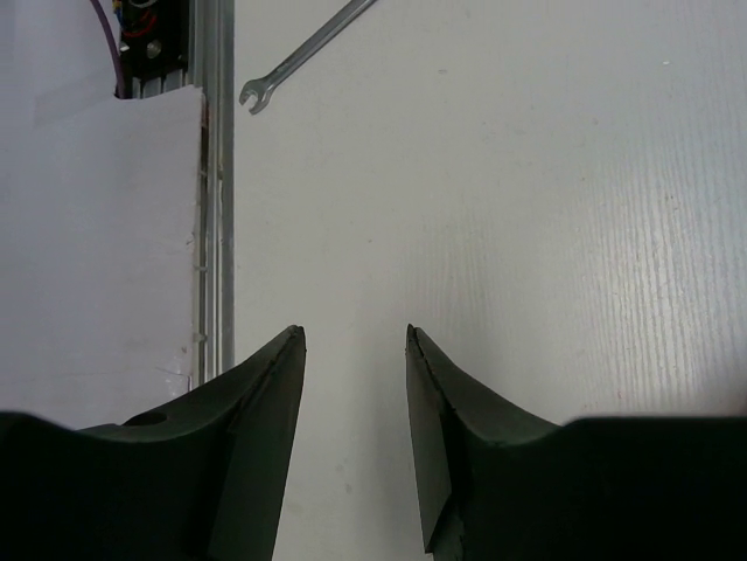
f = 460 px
What is the depth gap between the gripper fingertips and the wrench @ (260, 88), along the approach direction only? (in meters) Number only.
Answer:
0.329
Does the wrench @ (260, 88) sit on the left-hand side of the gripper in this picture?
Answer:
Yes
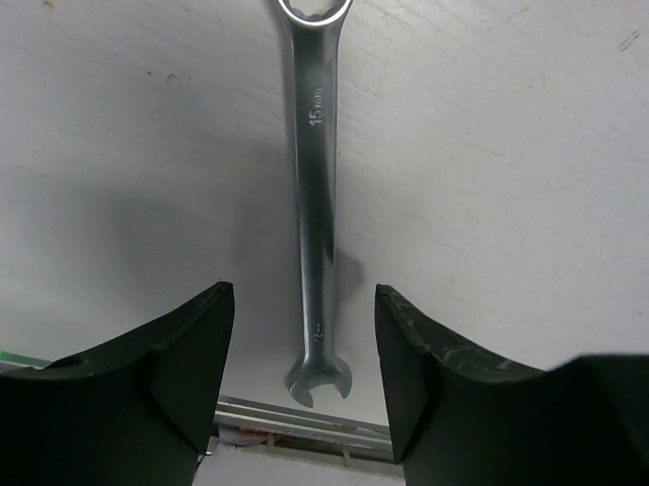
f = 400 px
What is the depth gap between the gripper fingertips and the wrench @ (314, 35), along the approach direction only? (in meters) Number only.
Answer:
0.035
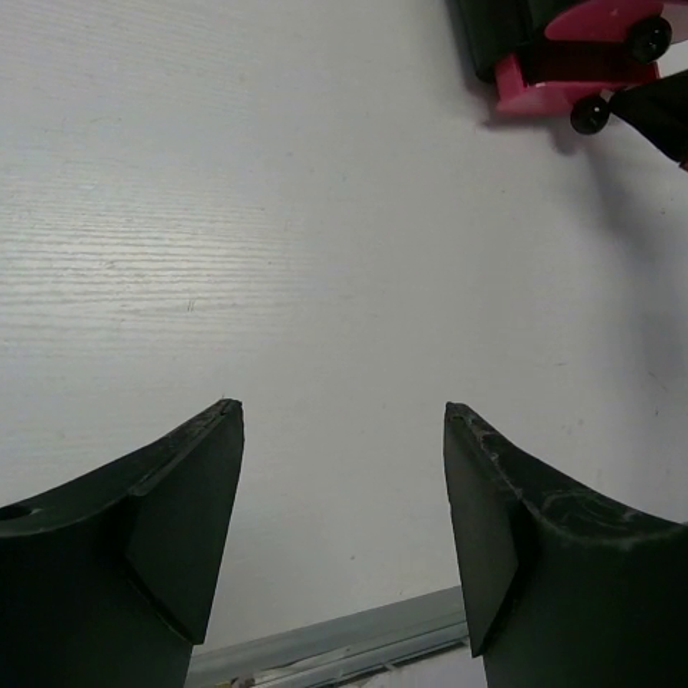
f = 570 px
What is the depth gap between the gripper fingertips and the black knob @ (591, 113), along the approach direction only? (in meters) Number only.
Answer:
0.352
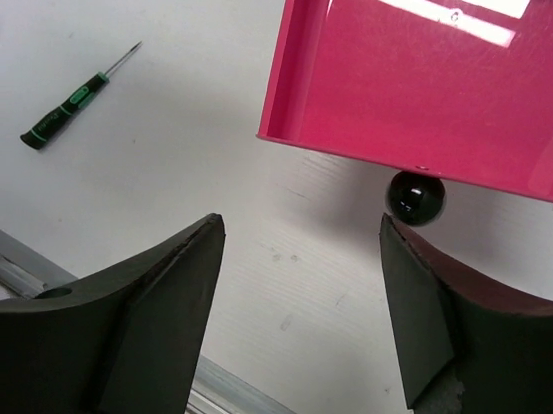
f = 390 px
What is the depth gap between the gripper fingertips and the screwdriver @ (36, 138), along the approach direction only? (in meters) Number only.
Answer:
0.184
